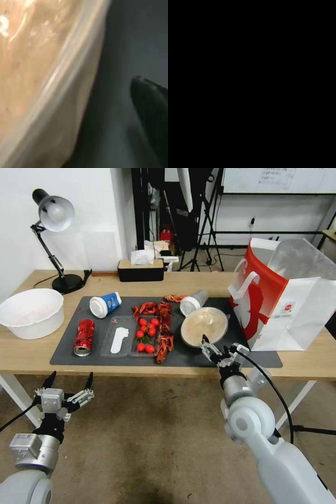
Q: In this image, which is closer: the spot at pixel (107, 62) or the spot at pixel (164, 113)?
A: Should be the spot at pixel (164, 113).
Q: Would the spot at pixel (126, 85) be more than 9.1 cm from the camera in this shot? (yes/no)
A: Yes
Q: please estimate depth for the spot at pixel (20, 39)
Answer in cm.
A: Around 20.6 cm.
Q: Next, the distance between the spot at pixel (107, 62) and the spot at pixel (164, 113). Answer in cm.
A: It's about 8.0 cm.
